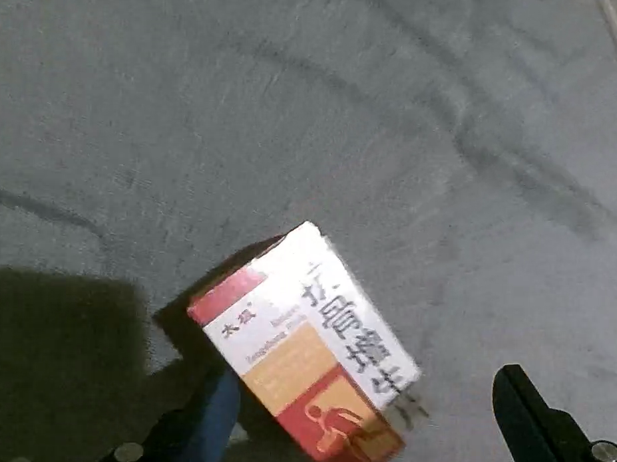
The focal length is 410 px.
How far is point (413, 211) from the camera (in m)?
0.186
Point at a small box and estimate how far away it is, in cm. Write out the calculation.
Position in the image: (288, 318)
Endpoints: (261, 402), (375, 309)
Apparent span = √((375 - 261)² + (402 - 309)²) = 147 px
Physical span ≈ 4.4 cm
Depth = focal length × physical span / apparent span = 410 × 4.4 / 147 = 12.3 cm
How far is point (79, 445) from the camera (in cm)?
11.7
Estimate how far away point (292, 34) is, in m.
0.166
